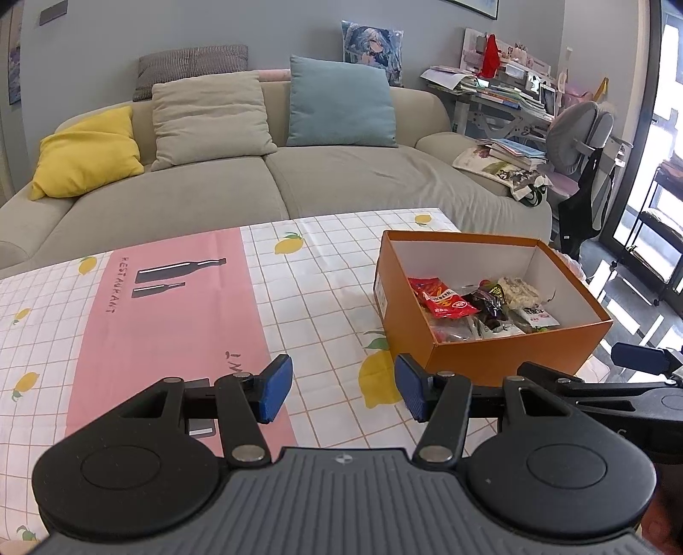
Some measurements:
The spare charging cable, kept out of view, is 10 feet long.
Determine whether the spot at (x=513, y=48) or the tablecloth at (x=170, y=308) is closer to the camera.

The tablecloth at (x=170, y=308).

If I'm looking through this camera, how far away is the worktop at (x=298, y=299)?

477 millimetres.

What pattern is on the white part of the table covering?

It has a grid of lines with yellow lemons.

What's the 3D distance the tablecloth at (x=170, y=308) to the worktop at (x=298, y=299)?

201 millimetres.

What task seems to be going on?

A two-armed gripper setup seems to be handling the small packets in an open box.

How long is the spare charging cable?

10 feet

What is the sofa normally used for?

It is normally used for sitting or lounging on.

